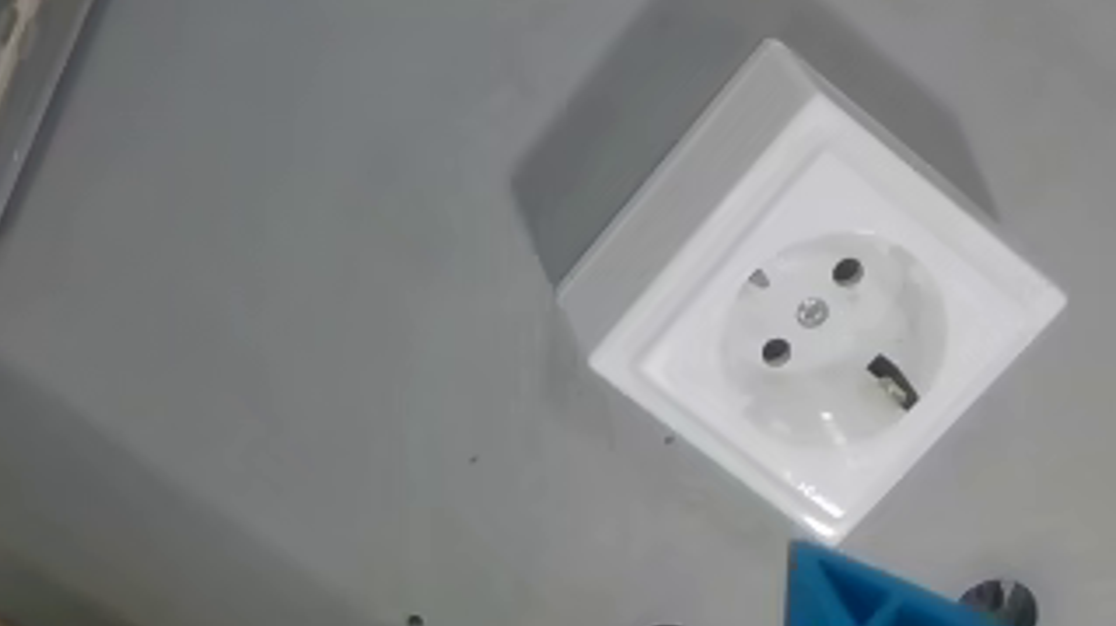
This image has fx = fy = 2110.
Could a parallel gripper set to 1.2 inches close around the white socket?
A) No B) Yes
A
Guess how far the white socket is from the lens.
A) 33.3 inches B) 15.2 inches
B
